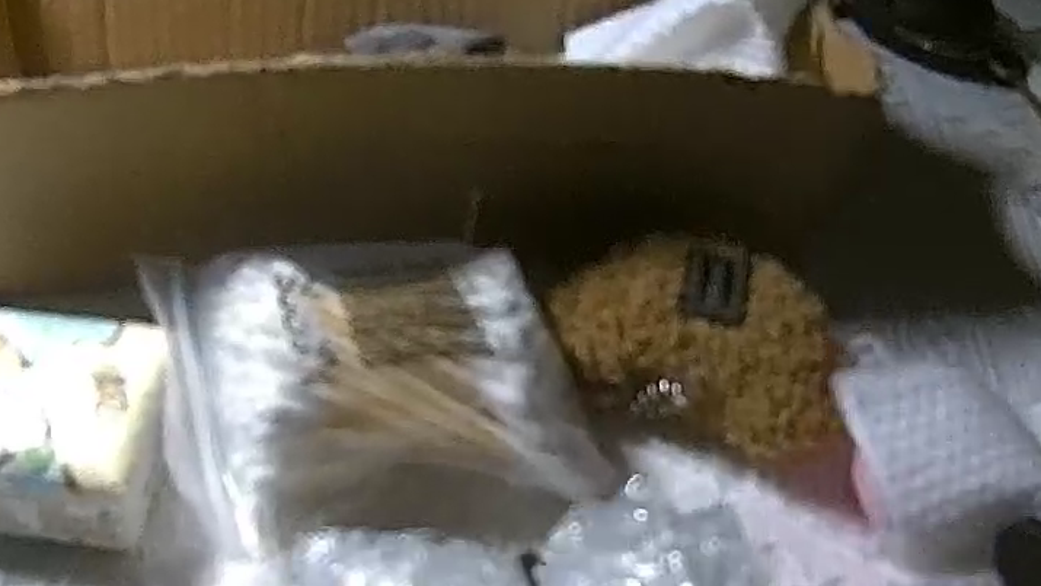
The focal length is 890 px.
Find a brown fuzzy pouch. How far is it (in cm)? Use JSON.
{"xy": [692, 336], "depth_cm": 20.3}
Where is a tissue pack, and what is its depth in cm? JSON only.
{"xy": [13, 422], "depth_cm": 15.3}
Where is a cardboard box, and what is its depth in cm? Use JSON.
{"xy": [388, 165], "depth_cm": 20.3}
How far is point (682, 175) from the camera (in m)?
0.229
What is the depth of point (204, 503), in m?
0.148
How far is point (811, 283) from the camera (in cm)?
26.8
